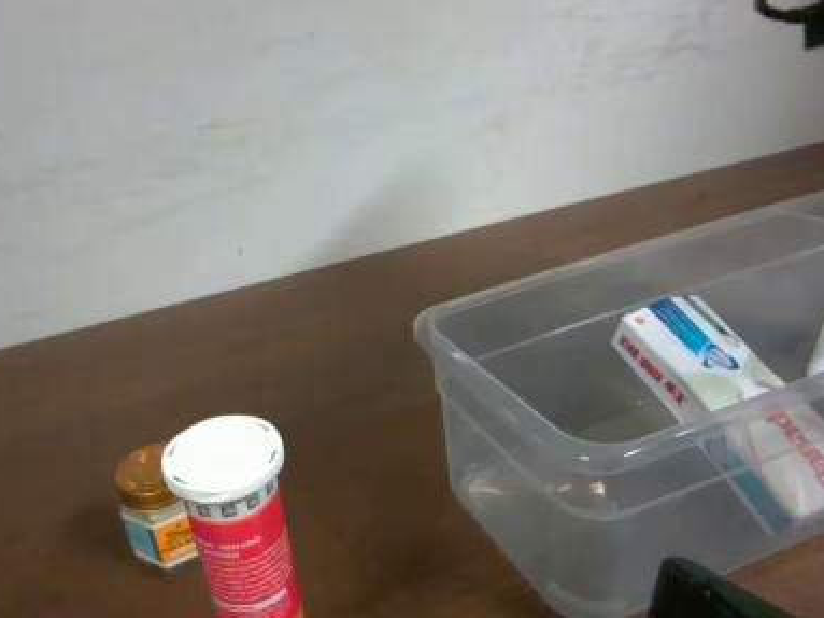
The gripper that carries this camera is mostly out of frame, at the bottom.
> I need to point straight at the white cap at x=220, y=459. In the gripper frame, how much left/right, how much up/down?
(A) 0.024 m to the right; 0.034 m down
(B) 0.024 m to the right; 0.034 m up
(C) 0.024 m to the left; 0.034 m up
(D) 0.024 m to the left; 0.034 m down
D
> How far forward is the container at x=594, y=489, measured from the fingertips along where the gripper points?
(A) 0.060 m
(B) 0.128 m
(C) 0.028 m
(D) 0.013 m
B
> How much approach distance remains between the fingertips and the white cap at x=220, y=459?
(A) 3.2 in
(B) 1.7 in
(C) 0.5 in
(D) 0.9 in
A
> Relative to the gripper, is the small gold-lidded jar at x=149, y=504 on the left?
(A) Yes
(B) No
A
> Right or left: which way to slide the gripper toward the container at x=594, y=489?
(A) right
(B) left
A
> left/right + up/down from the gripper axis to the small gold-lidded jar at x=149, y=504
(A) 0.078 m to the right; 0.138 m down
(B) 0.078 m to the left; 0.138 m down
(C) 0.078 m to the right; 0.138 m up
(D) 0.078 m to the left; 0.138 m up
B
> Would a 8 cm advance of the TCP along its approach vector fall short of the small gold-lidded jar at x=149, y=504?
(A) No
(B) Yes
B
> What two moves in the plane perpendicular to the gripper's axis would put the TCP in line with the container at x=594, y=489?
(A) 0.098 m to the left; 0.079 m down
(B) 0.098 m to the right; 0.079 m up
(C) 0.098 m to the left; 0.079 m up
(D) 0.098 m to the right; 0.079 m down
D
